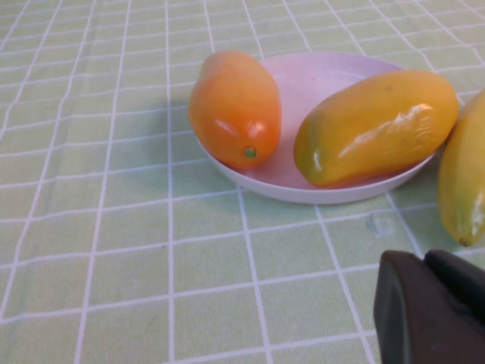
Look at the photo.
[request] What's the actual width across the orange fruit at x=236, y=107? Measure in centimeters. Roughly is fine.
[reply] 7
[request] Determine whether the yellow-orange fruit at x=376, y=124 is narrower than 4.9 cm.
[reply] no
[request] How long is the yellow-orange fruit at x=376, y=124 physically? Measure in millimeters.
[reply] 104
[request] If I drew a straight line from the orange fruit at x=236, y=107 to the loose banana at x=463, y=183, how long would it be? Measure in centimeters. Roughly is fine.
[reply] 14
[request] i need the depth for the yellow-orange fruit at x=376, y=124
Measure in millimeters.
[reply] 270
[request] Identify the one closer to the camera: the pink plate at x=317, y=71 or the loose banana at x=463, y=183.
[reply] loose banana
